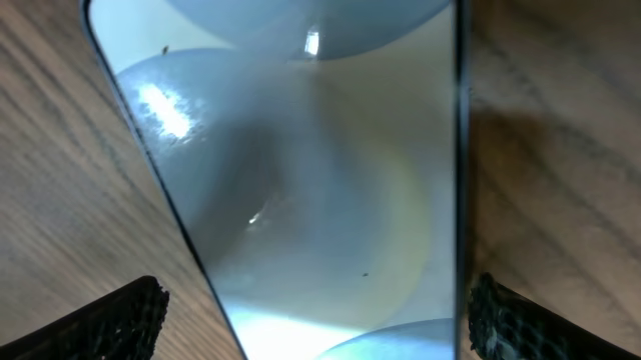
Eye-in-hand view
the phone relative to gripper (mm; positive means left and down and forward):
[5, -56, 2]
